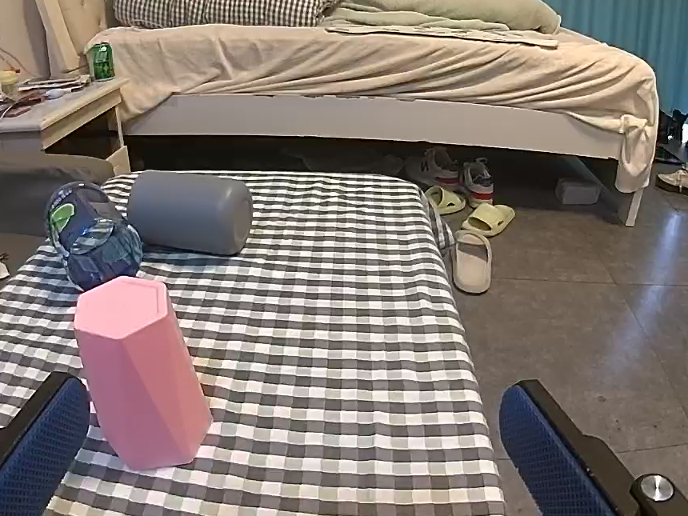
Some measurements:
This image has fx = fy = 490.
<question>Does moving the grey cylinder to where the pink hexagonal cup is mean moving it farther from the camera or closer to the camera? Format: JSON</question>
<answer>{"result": "closer"}</answer>
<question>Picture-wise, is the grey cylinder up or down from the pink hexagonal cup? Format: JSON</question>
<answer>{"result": "up"}</answer>
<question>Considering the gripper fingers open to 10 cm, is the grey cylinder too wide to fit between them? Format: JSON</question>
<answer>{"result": false}</answer>
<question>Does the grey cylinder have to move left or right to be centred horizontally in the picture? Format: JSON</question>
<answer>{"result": "right"}</answer>
